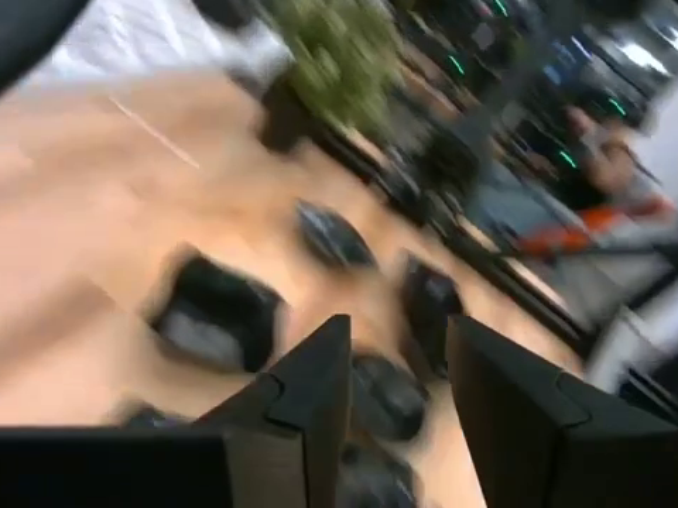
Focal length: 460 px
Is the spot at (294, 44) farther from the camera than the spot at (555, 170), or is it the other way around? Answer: The spot at (555, 170)
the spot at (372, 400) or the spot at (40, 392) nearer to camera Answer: The spot at (40, 392)
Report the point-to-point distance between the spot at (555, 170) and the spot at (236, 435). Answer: Roughly 253.6 centimeters
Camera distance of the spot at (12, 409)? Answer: Roughly 24.3 centimeters
